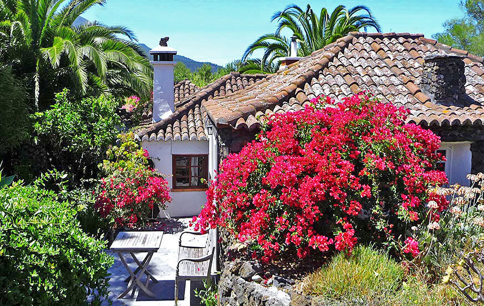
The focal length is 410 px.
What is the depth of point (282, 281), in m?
4.95
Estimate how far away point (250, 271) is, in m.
5.31
